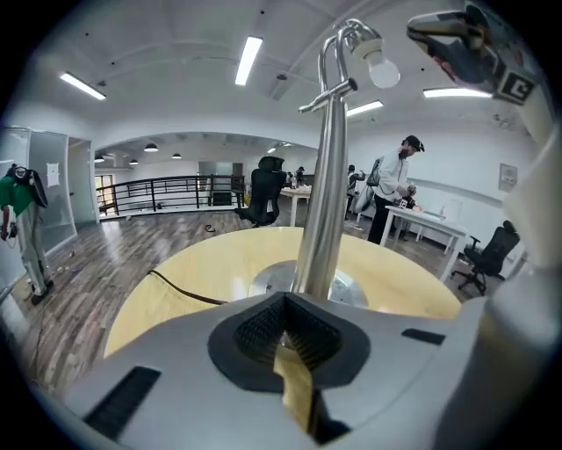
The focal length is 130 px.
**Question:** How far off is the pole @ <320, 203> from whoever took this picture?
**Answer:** approx. 11 centimeters

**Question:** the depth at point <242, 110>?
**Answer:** approx. 286 centimeters

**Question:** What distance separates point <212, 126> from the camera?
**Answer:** approx. 273 centimeters

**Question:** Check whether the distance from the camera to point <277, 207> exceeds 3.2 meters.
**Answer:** no

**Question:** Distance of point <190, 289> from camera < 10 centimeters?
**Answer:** no

